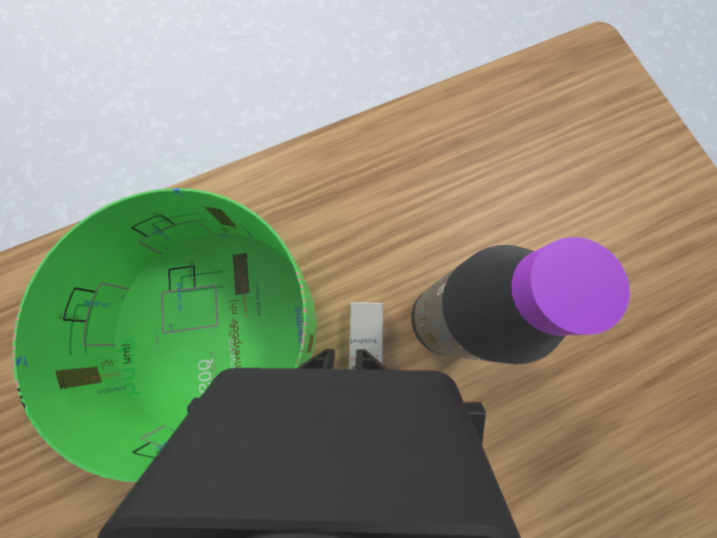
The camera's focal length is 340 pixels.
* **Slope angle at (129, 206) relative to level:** 89 degrees
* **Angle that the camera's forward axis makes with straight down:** 12 degrees
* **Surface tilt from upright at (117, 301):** 4 degrees
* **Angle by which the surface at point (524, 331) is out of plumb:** 23 degrees
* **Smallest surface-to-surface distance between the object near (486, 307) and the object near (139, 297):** 6.8 cm
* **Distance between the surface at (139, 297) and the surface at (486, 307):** 24.2 cm
